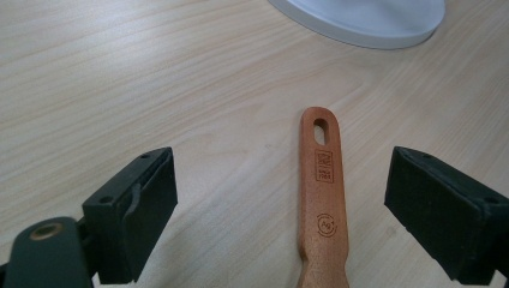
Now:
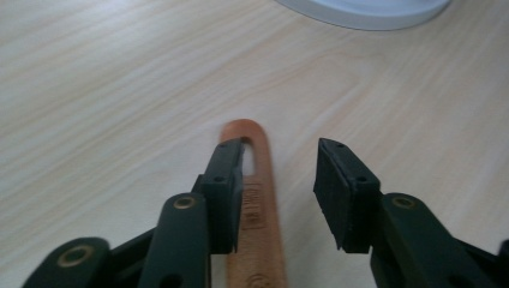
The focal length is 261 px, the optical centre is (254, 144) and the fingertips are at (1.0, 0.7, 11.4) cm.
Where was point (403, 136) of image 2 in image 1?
[400, 126]
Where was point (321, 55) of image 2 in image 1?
[331, 63]
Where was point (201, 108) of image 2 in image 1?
[238, 91]
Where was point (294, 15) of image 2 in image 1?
[310, 32]
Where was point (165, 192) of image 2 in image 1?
[210, 149]
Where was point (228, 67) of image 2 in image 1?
[259, 65]
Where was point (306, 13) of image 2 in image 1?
[320, 32]
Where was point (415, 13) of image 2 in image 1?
[409, 37]
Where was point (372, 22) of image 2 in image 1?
[373, 41]
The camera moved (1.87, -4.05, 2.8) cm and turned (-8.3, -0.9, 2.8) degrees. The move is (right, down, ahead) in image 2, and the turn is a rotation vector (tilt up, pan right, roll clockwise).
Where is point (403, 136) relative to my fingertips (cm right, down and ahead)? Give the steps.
Same point in image 1: (400, 126)
Lens distortion: small
Corrected for the turn = (400, 126) rotated by (8.3, 0.9, -2.8) degrees = (407, 79)
Shift in y = 79 - 136 = -57 px
Pixels from centre = 79 - 144 = -65 px
Depth = (focal length * move down - pixels from centre * move ahead) / shift = (261 * (-4.05) - (-65) * 2.8) / (-57) = (-1057.05 - (-182)) / (-57) = -875.05 / (-57) = 15.4 cm
Right of the camera = (x - centre x) * depth / focal length = (403 - 254) * 15.4 / 261 = 8.8 cm
Down from the camera = (y - centre y) * depth / focal length = (136 - 144) * 15.4 / 261 = -0.5 cm
From the fingertips = (right, down, depth) - fingertips = (8.8, -0.5, 15.4) - (1.0, 0.7, 11.4) = (7.8, -1.2, 4.0) cm
Would closing now pinch that exact spot? no
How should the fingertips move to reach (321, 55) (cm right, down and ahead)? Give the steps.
Same point in image 1: (331, 63)
Lens distortion: small
Corrected for the turn = (331, 63) rotated by (8.3, 0.9, -2.8) degrees = (335, 15)
Shift in y = 15 - 55 = -40 px
Pixels from centre = 15 - 144 = -129 px
Depth = (focal length * move down - pixels from centre * move ahead) / shift = (261 * (-4.05) - (-129) * 2.8) / (-40) = (-1057.05 - (-361.2)) / (-40) = -695.85 / (-40) = 17.4 cm
Right of the camera = (x - centre x) * depth / focal length = (321 - 254) * 17.4 / 261 = 4.5 cm
Down from the camera = (y - centre y) * depth / focal length = (55 - 144) * 17.4 / 261 = -5.9 cm
From the fingertips = (right, down, depth) - fingertips = (4.5, -5.9, 17.4) - (1.0, 0.7, 11.4) = (3.5, -6.6, 6.0) cm
Would closing now pinch that exact spot? no
